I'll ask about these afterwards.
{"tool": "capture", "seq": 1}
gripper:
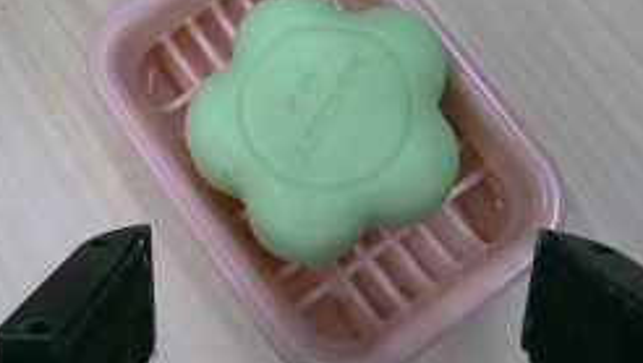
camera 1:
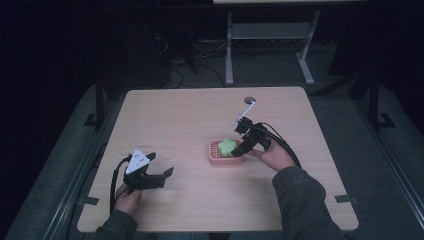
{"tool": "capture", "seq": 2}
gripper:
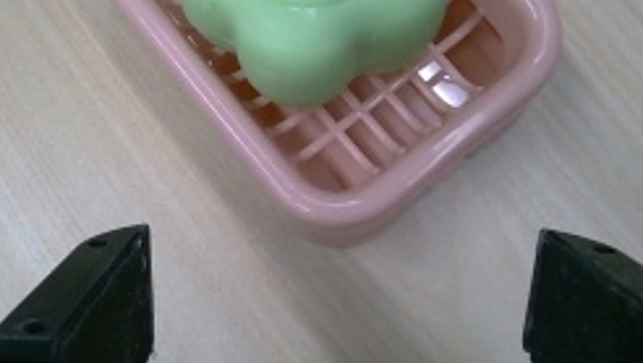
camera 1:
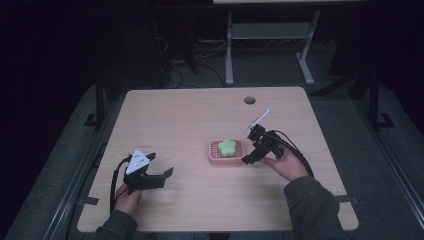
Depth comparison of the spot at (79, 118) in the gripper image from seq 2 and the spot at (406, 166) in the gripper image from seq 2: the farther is the spot at (79, 118) in the gripper image from seq 2.
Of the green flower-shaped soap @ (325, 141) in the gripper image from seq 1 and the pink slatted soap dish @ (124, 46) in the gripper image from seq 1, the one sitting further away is the pink slatted soap dish.
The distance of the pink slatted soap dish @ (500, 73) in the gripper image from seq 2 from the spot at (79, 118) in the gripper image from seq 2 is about 0.13 m.
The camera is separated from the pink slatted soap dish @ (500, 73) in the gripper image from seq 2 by 0.15 m.
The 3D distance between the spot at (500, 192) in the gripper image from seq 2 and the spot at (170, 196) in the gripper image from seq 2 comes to 0.10 m.
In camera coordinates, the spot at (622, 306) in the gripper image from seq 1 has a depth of 0.07 m.
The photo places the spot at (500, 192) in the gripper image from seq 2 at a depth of 0.17 m.
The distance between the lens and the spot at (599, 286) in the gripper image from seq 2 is 0.08 m.
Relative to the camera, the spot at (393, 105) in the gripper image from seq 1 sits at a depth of 0.13 m.
